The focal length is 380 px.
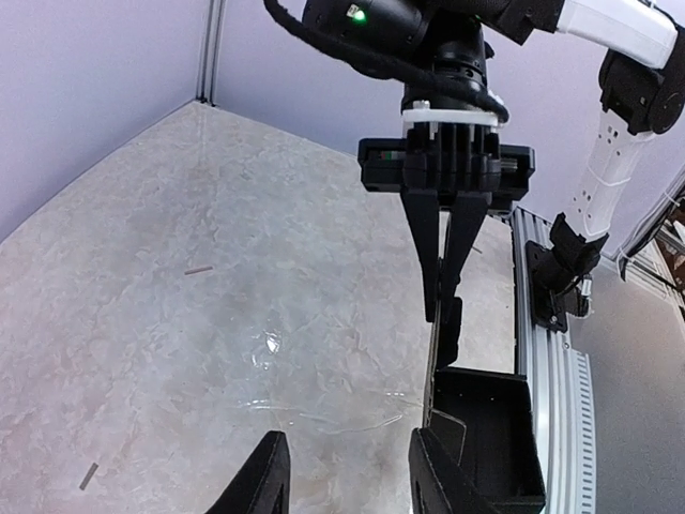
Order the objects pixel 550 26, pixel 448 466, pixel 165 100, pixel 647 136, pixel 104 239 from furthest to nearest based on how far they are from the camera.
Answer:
pixel 165 100
pixel 104 239
pixel 647 136
pixel 550 26
pixel 448 466

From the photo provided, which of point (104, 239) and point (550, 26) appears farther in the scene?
point (104, 239)

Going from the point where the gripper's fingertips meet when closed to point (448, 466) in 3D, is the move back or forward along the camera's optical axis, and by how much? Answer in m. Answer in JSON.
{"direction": "back", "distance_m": 0.023}

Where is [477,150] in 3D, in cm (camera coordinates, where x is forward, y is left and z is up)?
(17.8, -6.8, 5.4)

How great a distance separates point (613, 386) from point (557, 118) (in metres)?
0.49

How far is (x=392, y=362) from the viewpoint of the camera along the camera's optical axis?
16.67 inches

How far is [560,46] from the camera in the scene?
1.696 ft

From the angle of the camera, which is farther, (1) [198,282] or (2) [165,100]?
(2) [165,100]

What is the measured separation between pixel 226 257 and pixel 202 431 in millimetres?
222

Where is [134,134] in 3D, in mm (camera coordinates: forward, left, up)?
(613, 395, 233)

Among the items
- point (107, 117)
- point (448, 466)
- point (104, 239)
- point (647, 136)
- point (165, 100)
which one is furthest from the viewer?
point (165, 100)

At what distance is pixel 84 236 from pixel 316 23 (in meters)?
0.42

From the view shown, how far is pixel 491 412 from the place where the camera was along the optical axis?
0.28 meters

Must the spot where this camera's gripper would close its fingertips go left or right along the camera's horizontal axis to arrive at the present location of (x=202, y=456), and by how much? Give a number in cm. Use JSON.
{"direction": "left", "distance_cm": 13.0}

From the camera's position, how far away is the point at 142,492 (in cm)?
25.7

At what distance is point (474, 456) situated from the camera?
9.72 inches

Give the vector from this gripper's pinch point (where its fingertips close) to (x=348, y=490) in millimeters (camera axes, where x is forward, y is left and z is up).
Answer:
(217, -3, -169)

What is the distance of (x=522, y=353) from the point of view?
1.572 feet

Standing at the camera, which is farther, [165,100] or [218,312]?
[165,100]

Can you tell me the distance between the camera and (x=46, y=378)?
11.42 inches

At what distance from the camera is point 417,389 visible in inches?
16.00

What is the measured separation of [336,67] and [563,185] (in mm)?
519

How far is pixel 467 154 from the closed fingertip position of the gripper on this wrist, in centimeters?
14.5

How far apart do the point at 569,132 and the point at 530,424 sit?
23.67 inches

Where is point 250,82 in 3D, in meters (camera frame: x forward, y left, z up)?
(0.739, 0.199, 0.376)

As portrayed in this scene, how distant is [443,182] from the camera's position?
7.38 inches

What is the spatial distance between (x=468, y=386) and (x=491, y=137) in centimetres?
20.3
